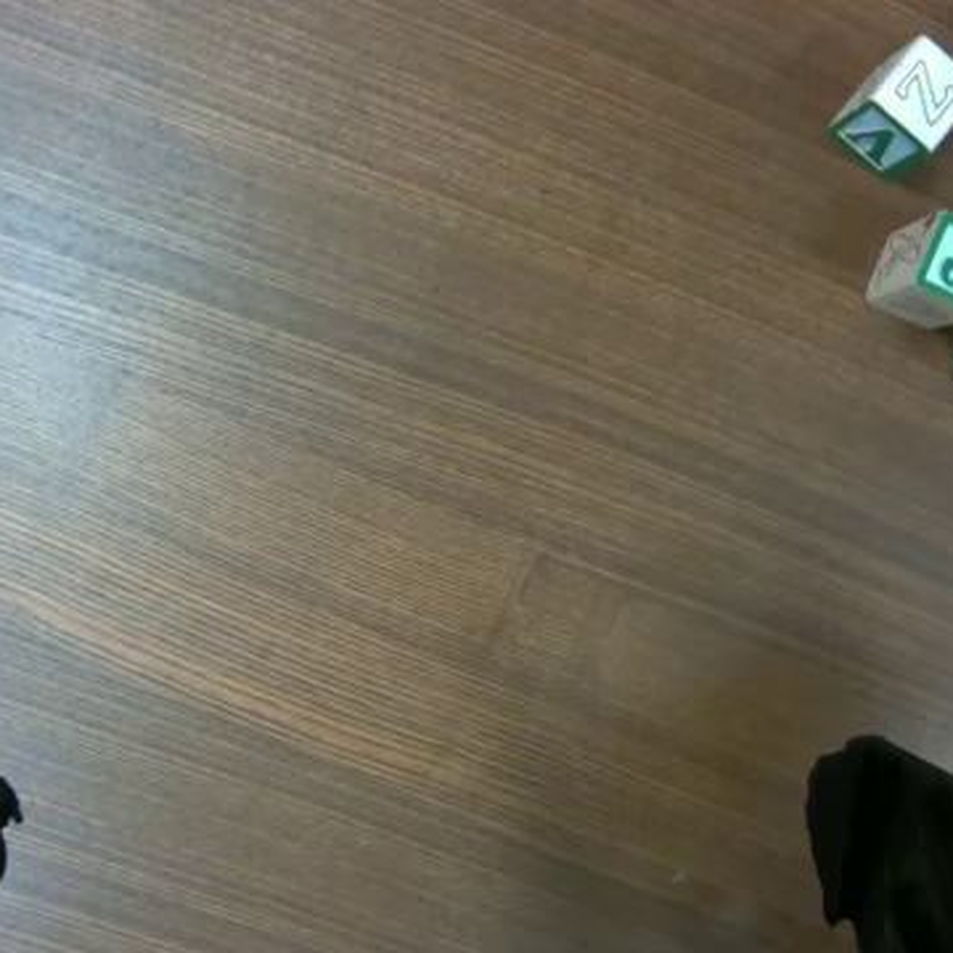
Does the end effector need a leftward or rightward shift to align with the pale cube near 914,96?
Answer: I'm going with right.
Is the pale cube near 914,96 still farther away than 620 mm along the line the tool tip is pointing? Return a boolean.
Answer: false
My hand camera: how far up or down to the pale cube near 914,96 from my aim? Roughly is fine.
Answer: Should be 61 mm up.
